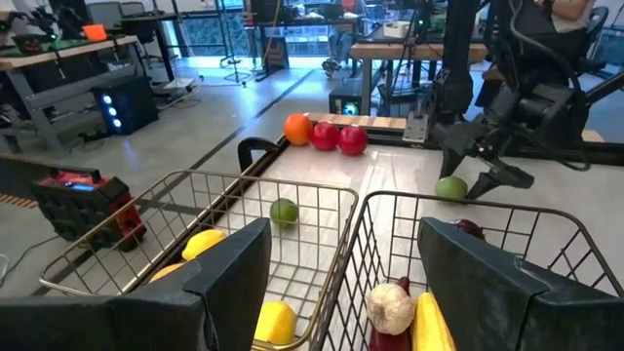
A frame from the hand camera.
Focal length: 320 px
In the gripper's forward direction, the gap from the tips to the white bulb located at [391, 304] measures 15.1 centimetres.
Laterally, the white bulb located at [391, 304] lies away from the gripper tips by 6.4 centimetres to the right.
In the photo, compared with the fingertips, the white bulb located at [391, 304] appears lower.
